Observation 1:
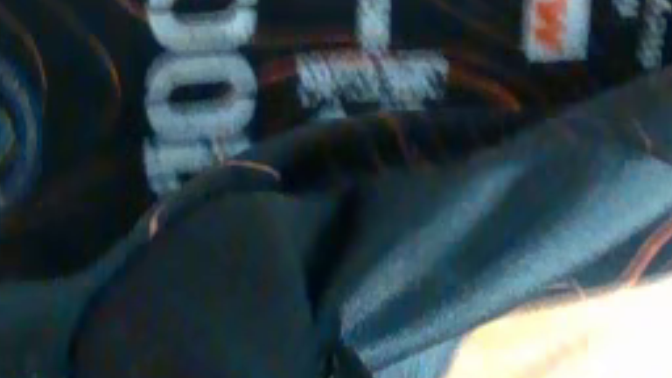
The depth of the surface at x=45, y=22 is 20.4 cm.
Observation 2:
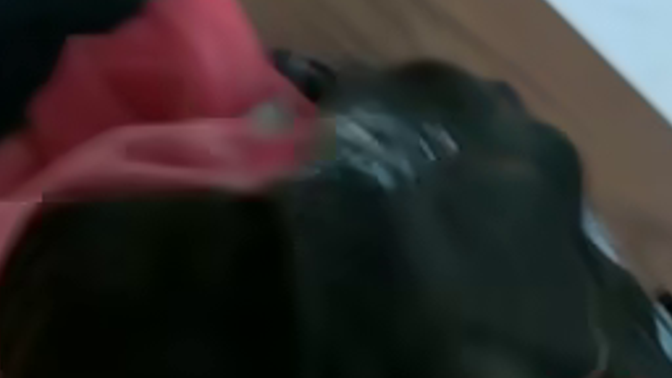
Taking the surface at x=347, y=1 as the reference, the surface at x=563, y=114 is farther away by 6.7 cm.
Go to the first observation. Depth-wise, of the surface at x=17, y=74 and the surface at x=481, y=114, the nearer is the surface at x=17, y=74.
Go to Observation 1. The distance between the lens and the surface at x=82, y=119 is 21.6 cm.
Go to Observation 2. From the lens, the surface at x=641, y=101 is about 56.3 cm away.
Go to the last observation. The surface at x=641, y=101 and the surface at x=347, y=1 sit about 23.2 cm from each other.
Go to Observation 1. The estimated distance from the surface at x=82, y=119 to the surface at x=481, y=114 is 12.8 cm.
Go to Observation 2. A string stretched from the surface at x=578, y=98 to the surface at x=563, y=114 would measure 2.2 cm.
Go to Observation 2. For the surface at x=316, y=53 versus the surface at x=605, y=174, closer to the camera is the surface at x=316, y=53.
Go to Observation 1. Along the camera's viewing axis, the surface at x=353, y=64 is 25.1 cm out.
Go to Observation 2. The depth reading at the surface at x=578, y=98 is 52.4 cm.
